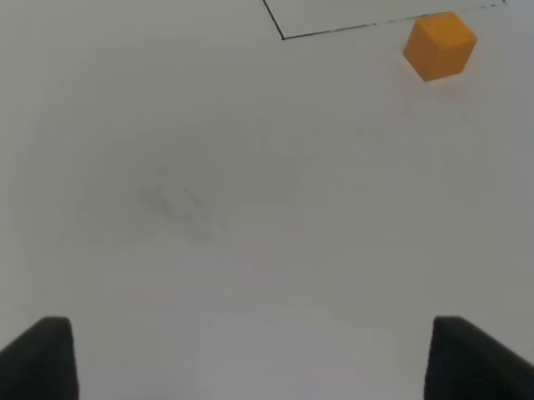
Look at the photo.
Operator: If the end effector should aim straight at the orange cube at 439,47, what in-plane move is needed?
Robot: 16.2 cm right; 0.6 cm up
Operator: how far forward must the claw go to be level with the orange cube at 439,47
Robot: 37.8 cm
